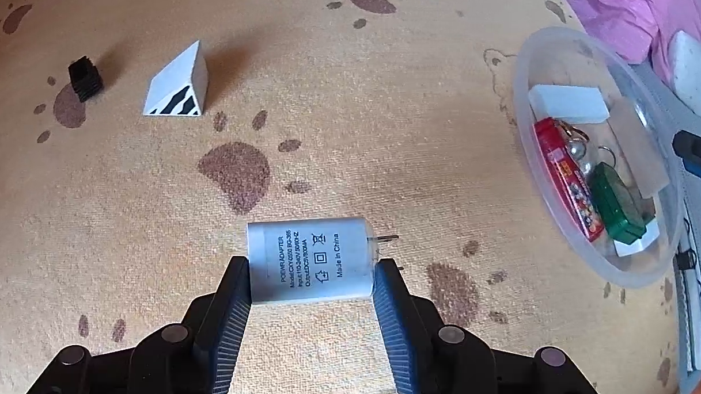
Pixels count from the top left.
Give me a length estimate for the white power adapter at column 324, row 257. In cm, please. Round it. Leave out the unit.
4
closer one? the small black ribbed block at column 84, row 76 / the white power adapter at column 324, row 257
white power adapter
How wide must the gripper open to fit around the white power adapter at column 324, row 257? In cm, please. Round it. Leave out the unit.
3
